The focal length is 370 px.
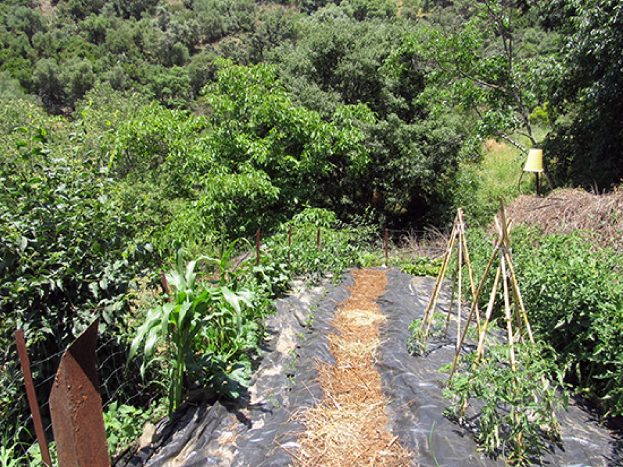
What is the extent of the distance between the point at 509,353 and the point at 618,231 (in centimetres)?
352

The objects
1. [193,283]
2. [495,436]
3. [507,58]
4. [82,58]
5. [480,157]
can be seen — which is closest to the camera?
[495,436]

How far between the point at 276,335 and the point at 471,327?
5.67 feet

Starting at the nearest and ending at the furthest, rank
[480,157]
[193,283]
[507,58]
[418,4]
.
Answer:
[193,283] → [507,58] → [480,157] → [418,4]

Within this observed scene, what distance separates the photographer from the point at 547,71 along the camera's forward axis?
7553 mm

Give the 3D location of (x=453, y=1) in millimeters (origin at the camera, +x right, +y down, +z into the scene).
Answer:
(10183, -16698, 26972)

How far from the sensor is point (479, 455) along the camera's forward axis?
2.09m

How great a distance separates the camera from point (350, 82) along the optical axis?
9.98 meters

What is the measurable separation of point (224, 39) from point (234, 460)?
54.2 metres

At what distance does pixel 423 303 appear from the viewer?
191 inches

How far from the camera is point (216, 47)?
46094mm

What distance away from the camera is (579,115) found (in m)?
8.27

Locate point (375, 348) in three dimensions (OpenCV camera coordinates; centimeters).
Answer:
(58, 106, 347)

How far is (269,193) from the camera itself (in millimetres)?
6930

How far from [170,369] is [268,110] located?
5.81m

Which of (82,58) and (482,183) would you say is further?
(82,58)

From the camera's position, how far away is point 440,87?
9508 mm

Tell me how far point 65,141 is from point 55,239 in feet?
44.4

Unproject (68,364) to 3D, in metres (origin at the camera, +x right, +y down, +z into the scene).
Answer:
(-0.76, 0.41, 1.14)

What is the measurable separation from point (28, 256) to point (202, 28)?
54862 mm

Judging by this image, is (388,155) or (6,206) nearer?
(6,206)

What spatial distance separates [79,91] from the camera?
3206 cm

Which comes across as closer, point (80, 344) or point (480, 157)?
point (80, 344)
